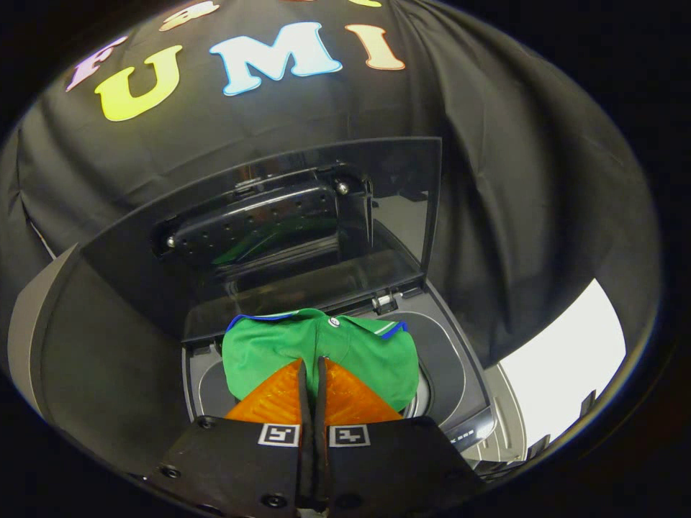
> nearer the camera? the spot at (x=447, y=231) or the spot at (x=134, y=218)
The spot at (x=134, y=218) sits closer.
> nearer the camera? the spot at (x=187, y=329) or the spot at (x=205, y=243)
The spot at (x=205, y=243) sits closer.
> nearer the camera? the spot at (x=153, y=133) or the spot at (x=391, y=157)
The spot at (x=391, y=157) sits closer.
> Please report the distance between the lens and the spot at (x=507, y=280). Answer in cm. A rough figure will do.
The depth is 70 cm.
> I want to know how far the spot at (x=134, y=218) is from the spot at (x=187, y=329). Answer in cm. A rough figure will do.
It comes to 20 cm.
